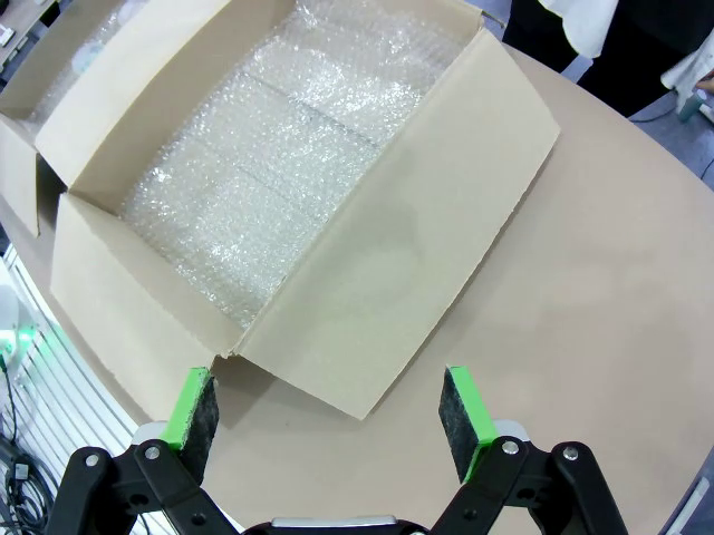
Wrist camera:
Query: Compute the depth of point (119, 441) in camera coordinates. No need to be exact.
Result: 44cm, roughly.
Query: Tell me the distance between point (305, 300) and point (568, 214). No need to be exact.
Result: It's about 26cm.
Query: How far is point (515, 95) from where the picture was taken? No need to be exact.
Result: The camera is 32cm from point (515, 95).
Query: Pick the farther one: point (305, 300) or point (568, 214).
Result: Point (568, 214) is further away.
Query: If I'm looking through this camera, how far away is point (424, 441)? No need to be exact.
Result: 33cm or so.
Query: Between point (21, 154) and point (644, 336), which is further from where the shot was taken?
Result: Point (21, 154) sits farther back.
